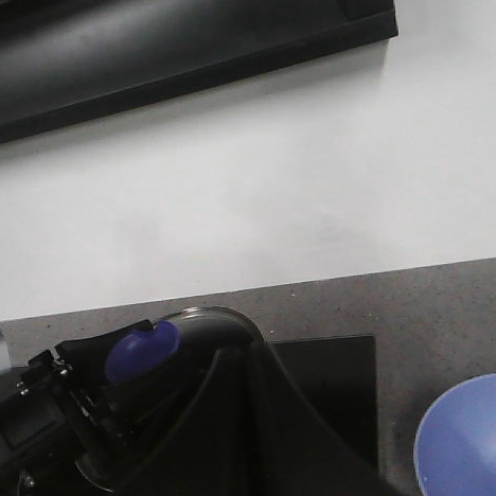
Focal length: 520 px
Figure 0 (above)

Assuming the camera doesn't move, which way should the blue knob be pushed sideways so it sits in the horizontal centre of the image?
right
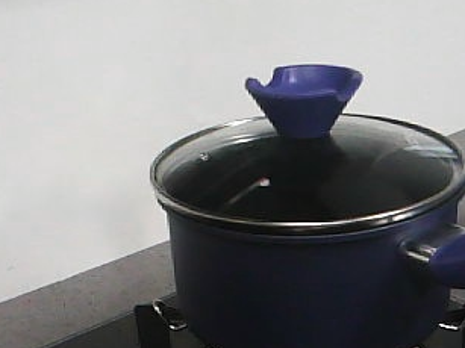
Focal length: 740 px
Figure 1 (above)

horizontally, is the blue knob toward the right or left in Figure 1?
right
